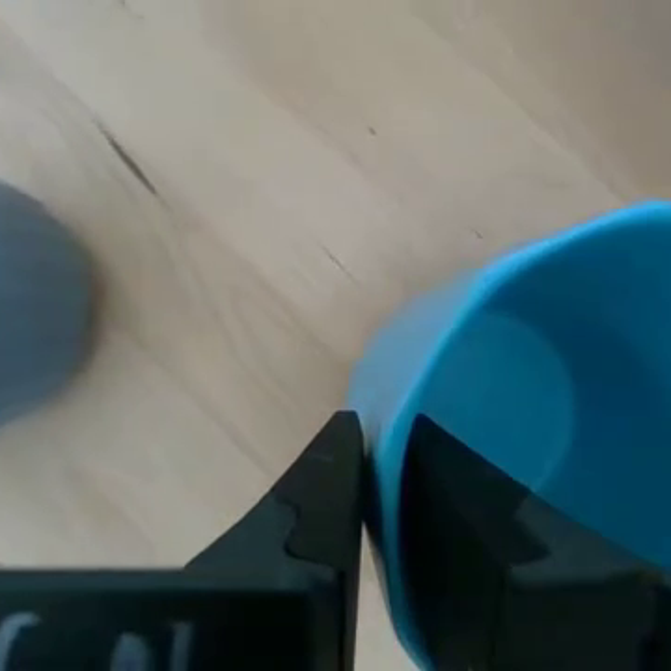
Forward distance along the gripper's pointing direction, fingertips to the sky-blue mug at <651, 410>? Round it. Looks like 0.03 m.
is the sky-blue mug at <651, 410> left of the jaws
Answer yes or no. No.
